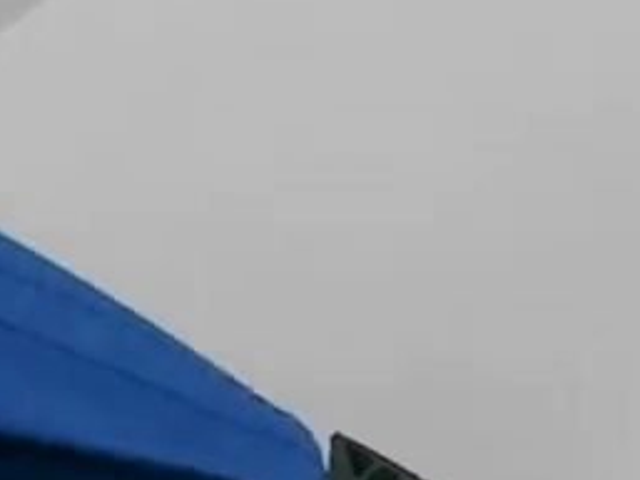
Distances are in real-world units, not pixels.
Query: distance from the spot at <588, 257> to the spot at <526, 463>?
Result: 6.5 cm.
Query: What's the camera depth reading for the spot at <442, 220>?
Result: 33.7 cm.
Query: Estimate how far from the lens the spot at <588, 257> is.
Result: 33.9 cm.
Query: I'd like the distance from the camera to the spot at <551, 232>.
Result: 33.8 cm.
